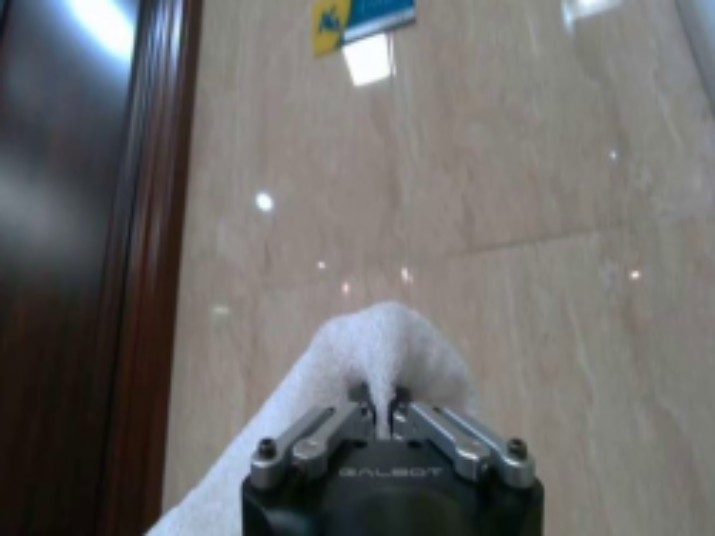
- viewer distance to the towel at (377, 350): 195 mm
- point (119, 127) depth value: 648 mm
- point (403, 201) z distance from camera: 358 mm
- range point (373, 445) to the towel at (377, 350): 55 mm
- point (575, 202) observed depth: 314 mm
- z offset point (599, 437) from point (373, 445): 123 mm
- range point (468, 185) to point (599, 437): 184 mm
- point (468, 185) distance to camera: 344 mm
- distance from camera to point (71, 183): 645 mm
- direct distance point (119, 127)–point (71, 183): 110 mm
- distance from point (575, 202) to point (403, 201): 148 mm
